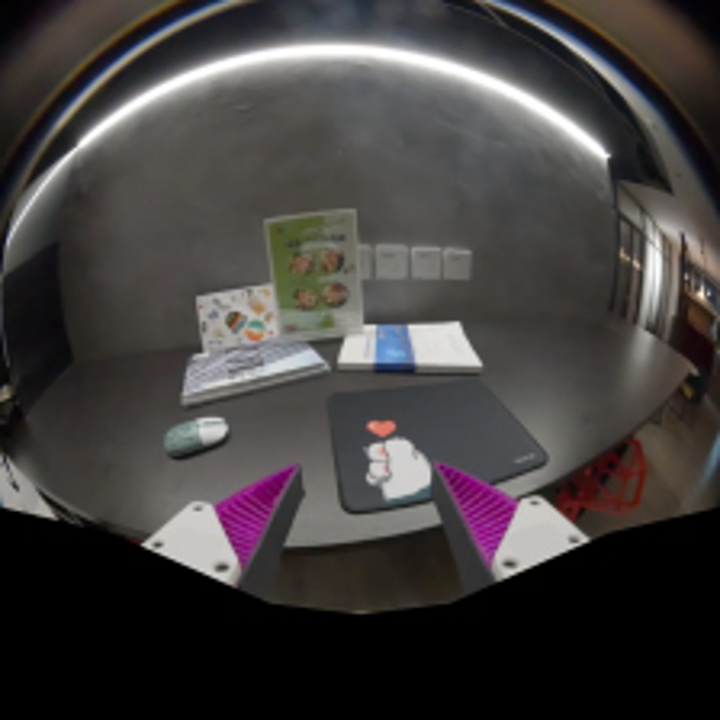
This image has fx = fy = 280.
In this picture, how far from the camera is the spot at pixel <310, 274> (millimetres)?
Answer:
About 636 millimetres.
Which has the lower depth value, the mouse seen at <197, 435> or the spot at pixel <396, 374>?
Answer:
It's the mouse seen at <197, 435>.
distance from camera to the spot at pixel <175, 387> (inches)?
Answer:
I'd say 19.8 inches.
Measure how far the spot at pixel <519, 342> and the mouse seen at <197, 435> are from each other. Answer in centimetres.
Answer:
Estimated: 80.2 centimetres.
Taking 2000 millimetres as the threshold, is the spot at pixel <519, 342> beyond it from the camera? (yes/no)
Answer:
no
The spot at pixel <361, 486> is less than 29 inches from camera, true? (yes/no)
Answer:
yes
